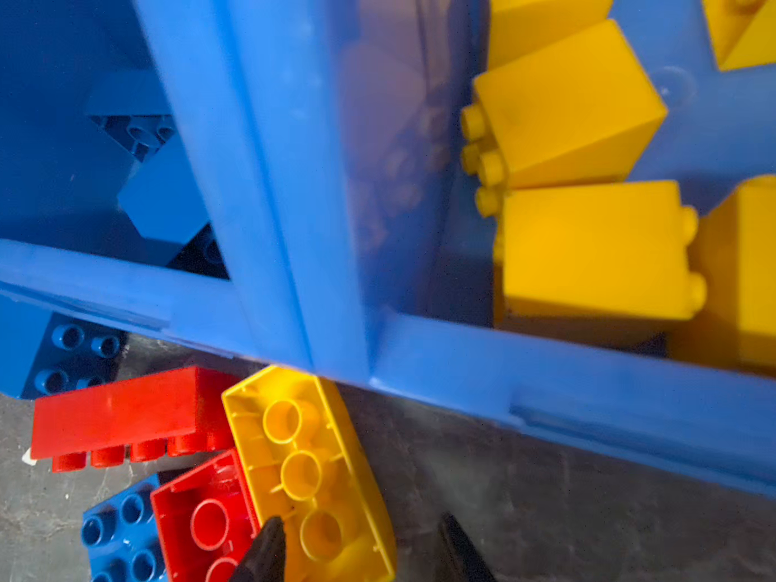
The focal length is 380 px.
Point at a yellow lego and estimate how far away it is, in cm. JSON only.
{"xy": [310, 478], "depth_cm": 11.0}
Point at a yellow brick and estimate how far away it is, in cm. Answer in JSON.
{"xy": [600, 283], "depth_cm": 8.6}
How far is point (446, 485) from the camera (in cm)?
11.9
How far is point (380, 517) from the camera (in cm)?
10.5
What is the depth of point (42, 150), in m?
0.15
